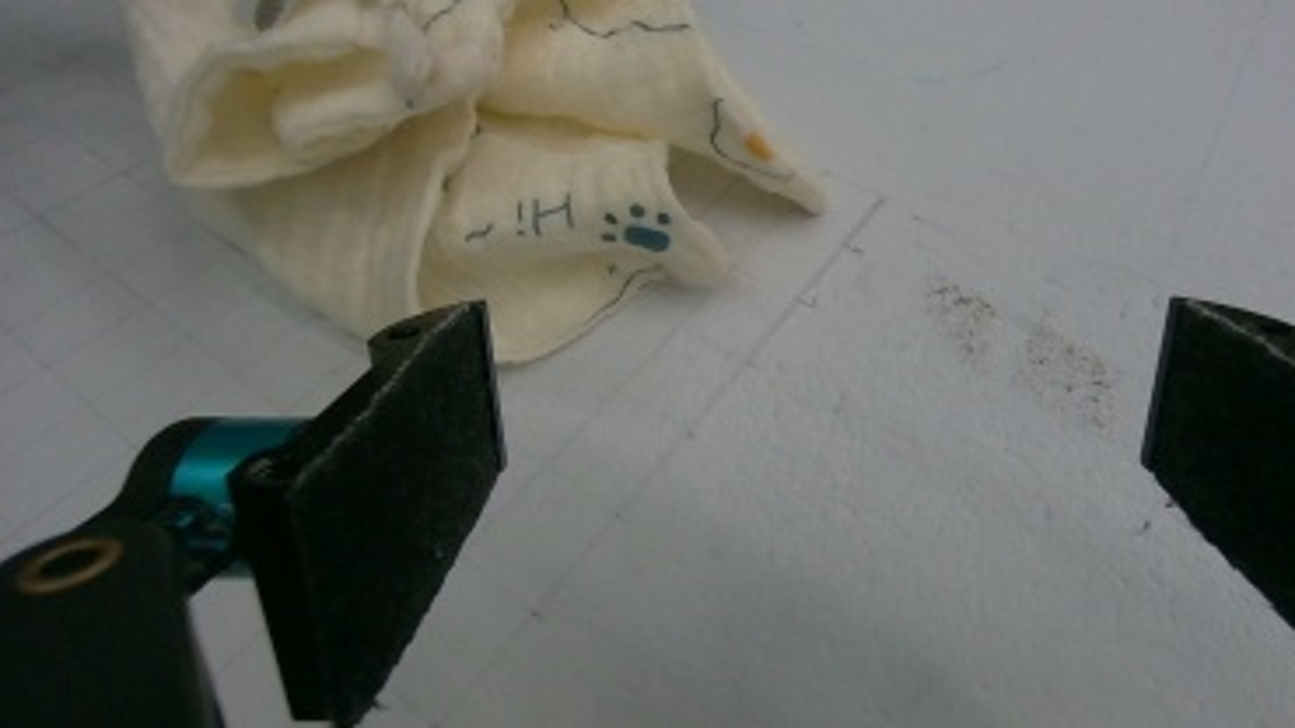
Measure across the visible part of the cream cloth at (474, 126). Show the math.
True size ~ 14.6 cm
Endpoints: (152, 126), (768, 126)
Size in pixels = 768 - 152 = 616 px
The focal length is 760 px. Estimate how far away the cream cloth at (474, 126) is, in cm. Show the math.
Distance from the camera = focal length * true size / size in pixels = 760 * 14.6 / 616 = 18.0 cm
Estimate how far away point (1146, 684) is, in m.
0.134
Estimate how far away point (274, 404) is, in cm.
17.3
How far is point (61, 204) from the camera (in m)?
0.219
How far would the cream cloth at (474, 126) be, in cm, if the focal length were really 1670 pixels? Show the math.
Distance from the camera = focal length * true size / size in pixels = 1670 * 14.6 / 616 = 39.6 cm
